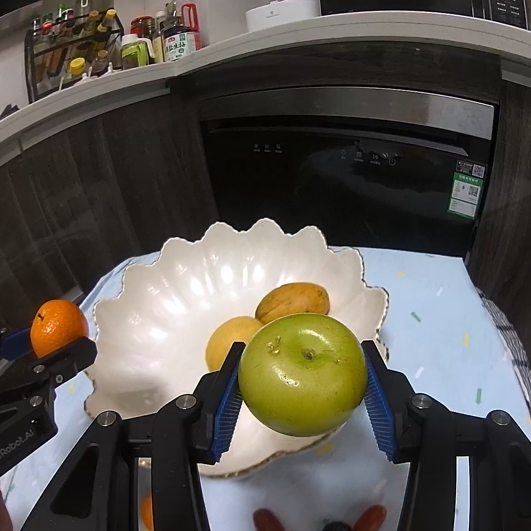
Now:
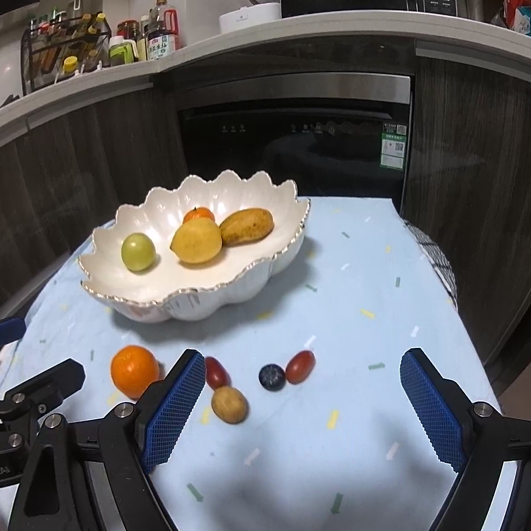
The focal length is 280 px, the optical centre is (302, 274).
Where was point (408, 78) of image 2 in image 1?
[490, 107]
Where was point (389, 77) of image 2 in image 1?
[466, 103]
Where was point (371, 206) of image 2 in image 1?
[442, 270]
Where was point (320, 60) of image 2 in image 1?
[380, 71]
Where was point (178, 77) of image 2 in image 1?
[199, 82]
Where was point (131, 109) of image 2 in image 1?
[144, 121]
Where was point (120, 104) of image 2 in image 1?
[131, 115]
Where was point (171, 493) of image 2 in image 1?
out of view
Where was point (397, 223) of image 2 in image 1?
[473, 299]
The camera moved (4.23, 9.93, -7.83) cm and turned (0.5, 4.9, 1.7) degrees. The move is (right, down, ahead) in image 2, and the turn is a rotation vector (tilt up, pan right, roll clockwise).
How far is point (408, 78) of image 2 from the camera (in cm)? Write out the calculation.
Same point in image 1: (490, 107)
Lens distortion: too large to triangulate
Depth by eye ≈ 35.2 cm
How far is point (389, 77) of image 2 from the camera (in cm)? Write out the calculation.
Same point in image 1: (466, 103)
Lens distortion: too large to triangulate
Depth by eye ≈ 36.5 cm
